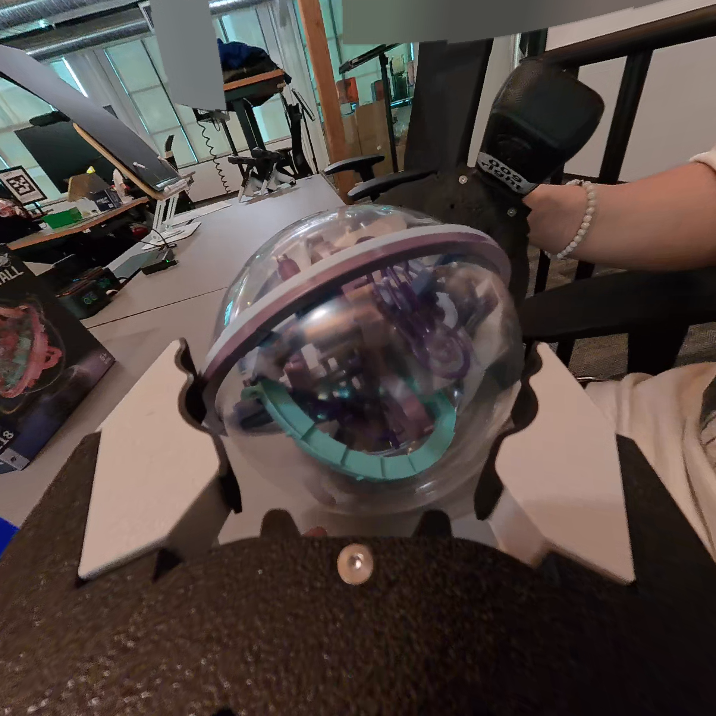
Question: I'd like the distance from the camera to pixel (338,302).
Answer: 0.10 m

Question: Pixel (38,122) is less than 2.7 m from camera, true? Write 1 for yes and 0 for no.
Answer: 0

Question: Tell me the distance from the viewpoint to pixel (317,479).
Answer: 0.12 m

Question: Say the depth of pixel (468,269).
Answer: 0.11 m

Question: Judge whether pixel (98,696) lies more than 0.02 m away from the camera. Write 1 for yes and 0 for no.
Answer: 1

